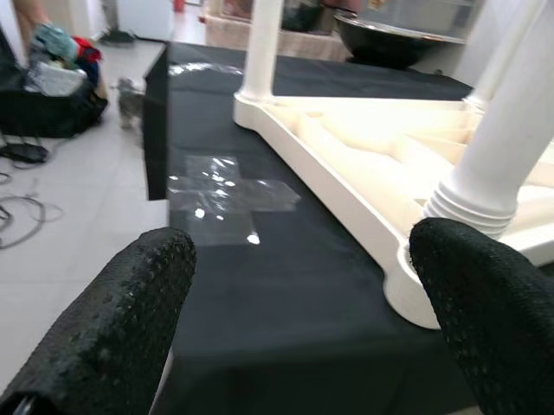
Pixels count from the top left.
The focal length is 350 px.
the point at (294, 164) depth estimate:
402 mm
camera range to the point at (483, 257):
75 mm
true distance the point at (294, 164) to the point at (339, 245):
133 mm
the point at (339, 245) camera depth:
303 mm
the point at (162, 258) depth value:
80 mm
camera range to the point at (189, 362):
196 mm
